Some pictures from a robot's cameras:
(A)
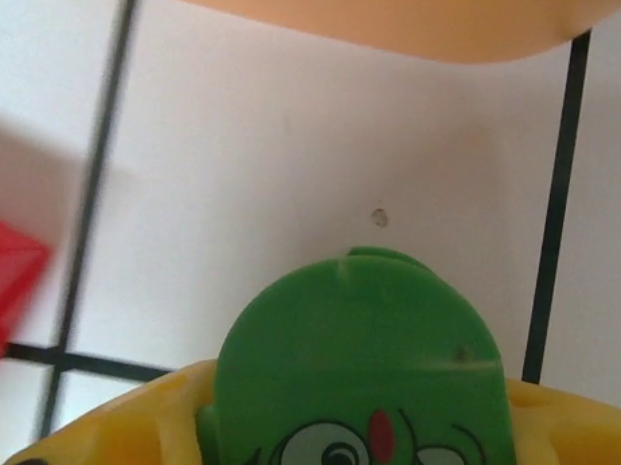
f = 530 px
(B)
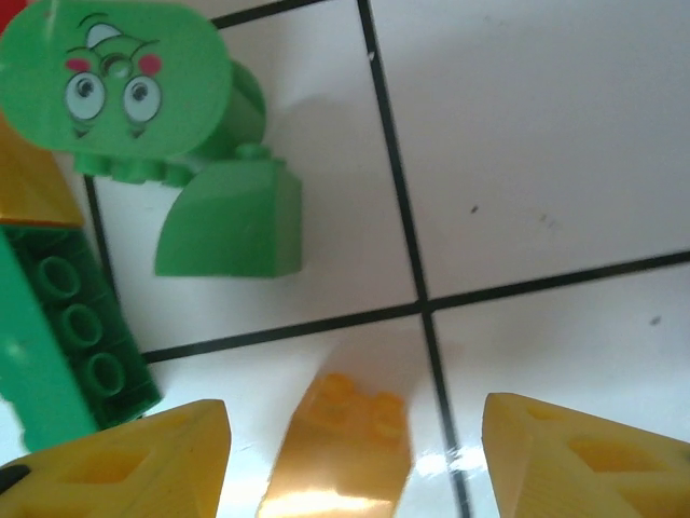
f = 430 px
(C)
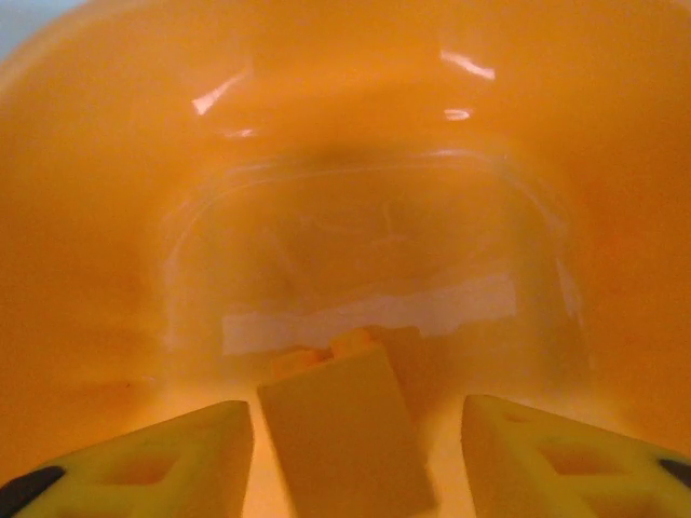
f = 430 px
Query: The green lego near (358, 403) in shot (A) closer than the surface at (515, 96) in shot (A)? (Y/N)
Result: Y
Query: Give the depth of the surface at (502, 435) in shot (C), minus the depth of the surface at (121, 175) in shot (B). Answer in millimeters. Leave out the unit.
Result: -44
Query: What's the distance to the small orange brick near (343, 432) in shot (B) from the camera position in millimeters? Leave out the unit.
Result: 112
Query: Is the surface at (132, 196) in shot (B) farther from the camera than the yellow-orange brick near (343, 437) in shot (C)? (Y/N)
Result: Y
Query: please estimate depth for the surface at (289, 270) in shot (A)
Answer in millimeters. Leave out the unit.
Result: 116
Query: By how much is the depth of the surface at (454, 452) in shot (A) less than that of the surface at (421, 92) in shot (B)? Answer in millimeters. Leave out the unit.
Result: 63
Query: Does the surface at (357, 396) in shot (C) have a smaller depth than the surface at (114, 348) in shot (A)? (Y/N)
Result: Y
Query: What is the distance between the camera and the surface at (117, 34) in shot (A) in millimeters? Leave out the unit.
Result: 119
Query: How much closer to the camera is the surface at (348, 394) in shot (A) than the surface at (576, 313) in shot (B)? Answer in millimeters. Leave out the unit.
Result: 59
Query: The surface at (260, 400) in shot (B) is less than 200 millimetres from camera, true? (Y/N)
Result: Y
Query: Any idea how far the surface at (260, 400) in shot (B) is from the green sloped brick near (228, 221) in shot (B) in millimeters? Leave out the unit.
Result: 64
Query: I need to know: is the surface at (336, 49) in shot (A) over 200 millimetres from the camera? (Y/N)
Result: N
